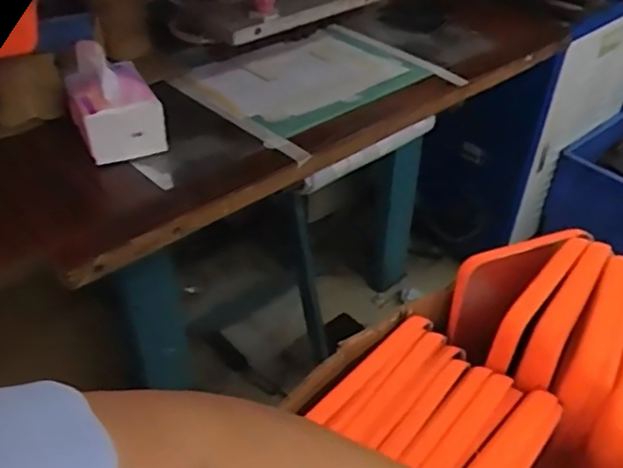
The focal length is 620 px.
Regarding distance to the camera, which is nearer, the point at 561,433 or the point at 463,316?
the point at 561,433

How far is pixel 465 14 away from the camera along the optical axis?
3.667 ft

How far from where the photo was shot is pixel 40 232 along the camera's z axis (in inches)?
26.27

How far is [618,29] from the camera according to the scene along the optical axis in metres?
1.378

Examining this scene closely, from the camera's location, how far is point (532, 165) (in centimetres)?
142.7

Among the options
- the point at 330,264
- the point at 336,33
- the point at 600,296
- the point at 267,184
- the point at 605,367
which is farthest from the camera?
the point at 330,264

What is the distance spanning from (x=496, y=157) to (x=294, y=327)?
1.973 ft

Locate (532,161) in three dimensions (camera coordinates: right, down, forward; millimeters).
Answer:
(501, -165, 1414)

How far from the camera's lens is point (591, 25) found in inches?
48.27

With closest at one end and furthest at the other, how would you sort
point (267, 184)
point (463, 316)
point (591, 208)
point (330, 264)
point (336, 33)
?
point (463, 316) < point (267, 184) < point (336, 33) < point (591, 208) < point (330, 264)

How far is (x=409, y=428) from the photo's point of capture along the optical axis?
53.6cm

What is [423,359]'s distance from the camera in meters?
0.593

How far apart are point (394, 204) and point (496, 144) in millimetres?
270

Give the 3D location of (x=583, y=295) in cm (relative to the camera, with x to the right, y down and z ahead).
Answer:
(26.0, 5.8, 59.3)

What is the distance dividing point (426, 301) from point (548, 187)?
0.988 meters

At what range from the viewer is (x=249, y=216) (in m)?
1.459

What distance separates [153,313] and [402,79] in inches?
29.72

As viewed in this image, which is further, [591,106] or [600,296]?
[591,106]

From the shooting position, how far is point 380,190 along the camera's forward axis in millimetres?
1470

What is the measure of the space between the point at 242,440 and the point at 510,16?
38.28 inches

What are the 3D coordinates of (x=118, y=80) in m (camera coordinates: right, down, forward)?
(-0.232, -0.184, 0.745)

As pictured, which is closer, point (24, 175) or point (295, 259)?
point (24, 175)

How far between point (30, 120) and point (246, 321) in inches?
30.60
